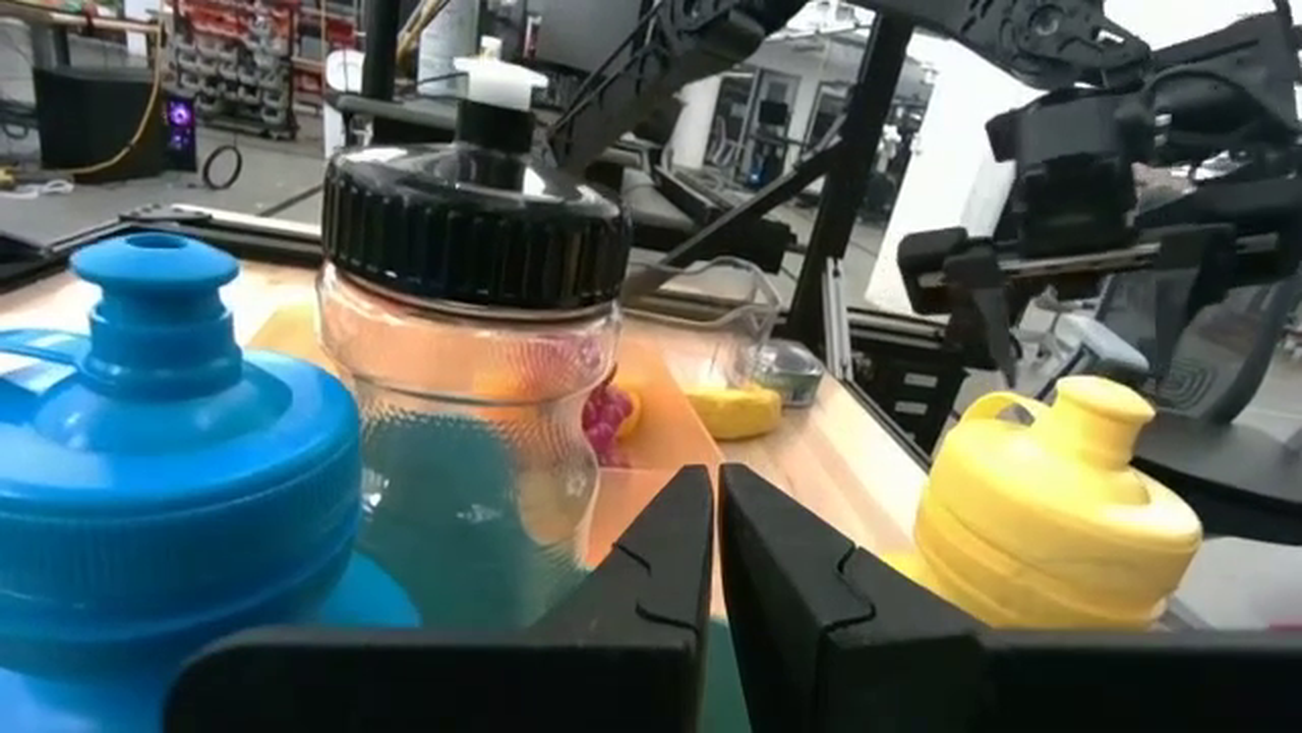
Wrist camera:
Give the true size of the black screw lid along its longest axis. Measure in centimeters. Answer: 6.2 cm.
Which is the more faraway one, the blue bottle or the black screw lid? Answer: The black screw lid.
